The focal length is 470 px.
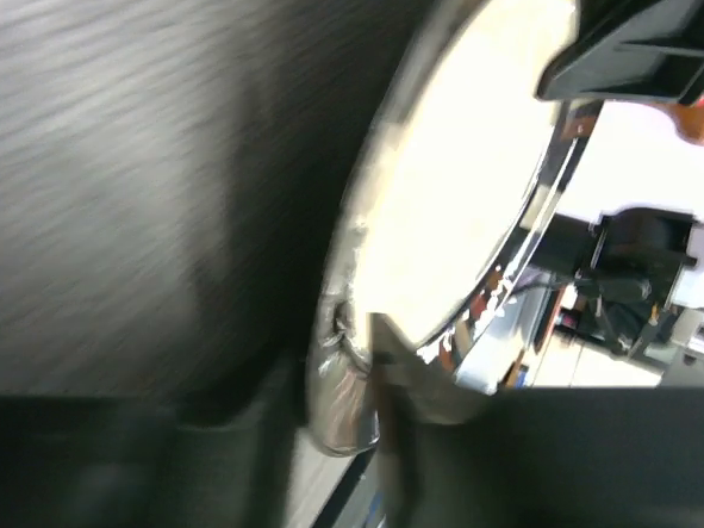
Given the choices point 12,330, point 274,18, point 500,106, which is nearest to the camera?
point 12,330

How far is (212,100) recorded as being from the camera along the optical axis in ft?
0.29

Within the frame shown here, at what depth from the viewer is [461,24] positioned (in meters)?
0.12

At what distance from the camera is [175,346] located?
0.10 m

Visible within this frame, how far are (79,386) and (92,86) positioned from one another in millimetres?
52

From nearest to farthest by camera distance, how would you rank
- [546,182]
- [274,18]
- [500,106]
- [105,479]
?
[105,479] → [274,18] → [500,106] → [546,182]

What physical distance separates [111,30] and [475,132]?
0.497 feet

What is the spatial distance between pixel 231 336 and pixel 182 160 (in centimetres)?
5.0

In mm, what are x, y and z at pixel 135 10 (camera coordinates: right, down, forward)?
(-33, -38, 69)

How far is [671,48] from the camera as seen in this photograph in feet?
0.67

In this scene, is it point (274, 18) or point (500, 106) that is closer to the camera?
point (274, 18)

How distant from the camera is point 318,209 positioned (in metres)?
0.14

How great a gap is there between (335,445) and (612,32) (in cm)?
19.8

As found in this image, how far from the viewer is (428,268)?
216mm

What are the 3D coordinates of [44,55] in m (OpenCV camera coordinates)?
(-0.041, -0.028, 0.061)

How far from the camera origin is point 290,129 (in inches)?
4.44

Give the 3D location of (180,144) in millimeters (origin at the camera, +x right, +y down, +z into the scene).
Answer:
(-32, -22, 85)

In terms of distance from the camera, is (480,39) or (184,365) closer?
(184,365)

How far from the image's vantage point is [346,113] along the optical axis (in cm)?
13.3

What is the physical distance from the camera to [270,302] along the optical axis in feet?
0.43

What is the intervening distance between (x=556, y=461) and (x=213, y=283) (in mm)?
88

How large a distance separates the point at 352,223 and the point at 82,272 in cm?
6.0

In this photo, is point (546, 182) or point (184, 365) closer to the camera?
point (184, 365)
